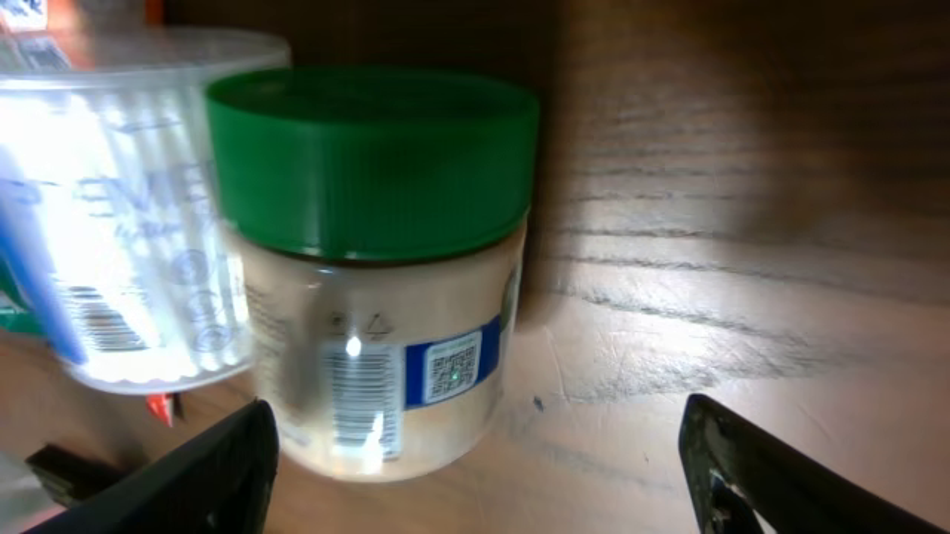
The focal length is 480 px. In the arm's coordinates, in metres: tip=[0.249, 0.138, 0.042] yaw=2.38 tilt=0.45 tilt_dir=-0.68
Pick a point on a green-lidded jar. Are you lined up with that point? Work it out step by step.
Green-lidded jar: pixel (374, 156)
Going straight down, the gripper lands at: (507, 381)
Gap right in the image ≈ -0.016 m
Gap up in the image ≈ 0.056 m
Image right, in the arm's axes = (cos(yaw), sin(yaw)) = (cos(2.38), sin(2.38)) = (-0.724, 0.690)
Image up, in the arm's axes = (-sin(yaw), cos(yaw)) = (-0.690, -0.724)
Move = gap right * image right + gap up * image up = -0.016 * (-0.724, 0.690) + 0.056 * (-0.690, -0.724) = (-0.027, -0.052) m
Target = tip + move = (0.249, 0.138) + (-0.027, -0.052) = (0.222, 0.086) m
Length of the move = sqrt((-0.027)^2 + (-0.052)^2) = 0.059 m
Lined up (within 0.02 m)? 0.059 >= 0.02, so no
